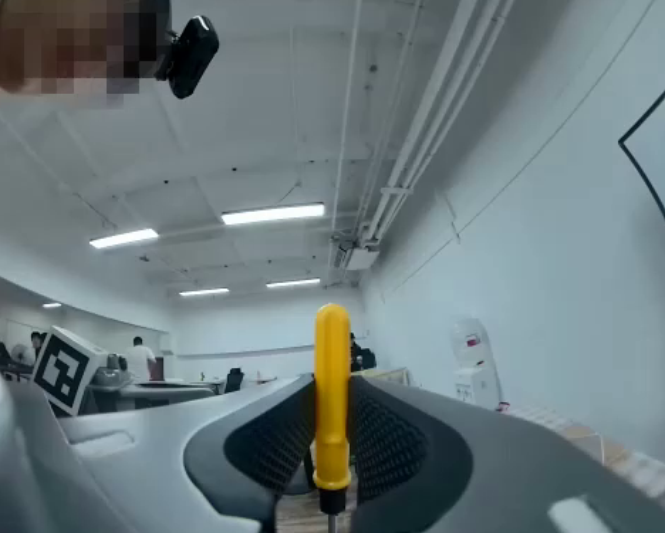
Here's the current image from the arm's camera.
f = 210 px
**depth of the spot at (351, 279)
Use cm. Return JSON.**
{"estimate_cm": 562}

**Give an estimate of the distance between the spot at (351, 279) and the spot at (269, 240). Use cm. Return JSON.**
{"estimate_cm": 253}

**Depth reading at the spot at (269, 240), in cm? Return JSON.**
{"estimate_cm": 392}

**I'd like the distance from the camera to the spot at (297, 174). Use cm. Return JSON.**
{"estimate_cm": 277}

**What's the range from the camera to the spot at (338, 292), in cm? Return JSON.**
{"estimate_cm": 562}

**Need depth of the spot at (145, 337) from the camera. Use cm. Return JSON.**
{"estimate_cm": 426}

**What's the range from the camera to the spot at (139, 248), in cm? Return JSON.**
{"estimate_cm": 339}

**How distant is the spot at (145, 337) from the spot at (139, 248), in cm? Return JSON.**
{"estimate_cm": 249}

